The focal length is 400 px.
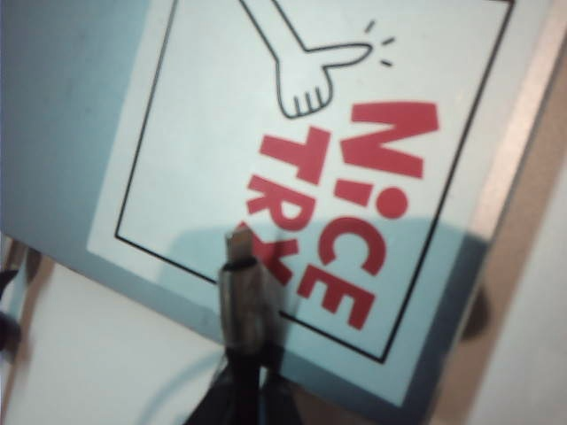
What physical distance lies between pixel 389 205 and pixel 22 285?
143 mm

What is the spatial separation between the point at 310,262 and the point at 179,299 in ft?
0.120

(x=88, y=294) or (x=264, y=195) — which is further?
(x=88, y=294)

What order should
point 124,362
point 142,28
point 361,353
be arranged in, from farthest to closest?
1. point 124,362
2. point 142,28
3. point 361,353

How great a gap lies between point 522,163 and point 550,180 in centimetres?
2.0

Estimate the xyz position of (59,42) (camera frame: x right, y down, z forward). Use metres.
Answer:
(-0.067, -0.050, 0.118)

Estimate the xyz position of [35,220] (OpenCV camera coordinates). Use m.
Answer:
(-0.076, 0.002, 0.121)

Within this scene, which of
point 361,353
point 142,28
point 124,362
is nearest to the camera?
point 361,353

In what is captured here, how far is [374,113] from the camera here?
0.085 m

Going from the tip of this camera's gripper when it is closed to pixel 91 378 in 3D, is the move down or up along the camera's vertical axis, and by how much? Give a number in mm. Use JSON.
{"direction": "down", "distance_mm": 19}

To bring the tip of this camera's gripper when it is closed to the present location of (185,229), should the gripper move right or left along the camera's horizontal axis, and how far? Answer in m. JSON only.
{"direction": "left", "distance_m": 0.017}

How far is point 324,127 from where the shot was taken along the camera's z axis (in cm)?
8.9

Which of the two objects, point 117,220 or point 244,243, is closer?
point 244,243

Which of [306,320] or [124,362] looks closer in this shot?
[306,320]

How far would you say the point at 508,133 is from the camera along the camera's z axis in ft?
0.251

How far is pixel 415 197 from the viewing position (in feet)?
0.270

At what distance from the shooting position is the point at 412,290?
3.24 inches

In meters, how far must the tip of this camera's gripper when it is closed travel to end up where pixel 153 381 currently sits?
0.052

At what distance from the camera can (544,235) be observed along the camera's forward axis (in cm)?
9.1

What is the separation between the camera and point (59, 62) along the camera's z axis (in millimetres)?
118

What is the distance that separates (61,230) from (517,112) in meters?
0.119

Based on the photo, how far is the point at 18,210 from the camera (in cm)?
12.4

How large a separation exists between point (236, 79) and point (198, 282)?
0.051m

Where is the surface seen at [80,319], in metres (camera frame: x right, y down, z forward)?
(-0.074, 0.037, 0.142)

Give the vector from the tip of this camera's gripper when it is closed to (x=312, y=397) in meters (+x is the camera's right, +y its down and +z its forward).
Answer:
(0.015, 0.012, 0.016)

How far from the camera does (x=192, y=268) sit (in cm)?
10.1

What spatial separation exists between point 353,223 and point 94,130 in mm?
78
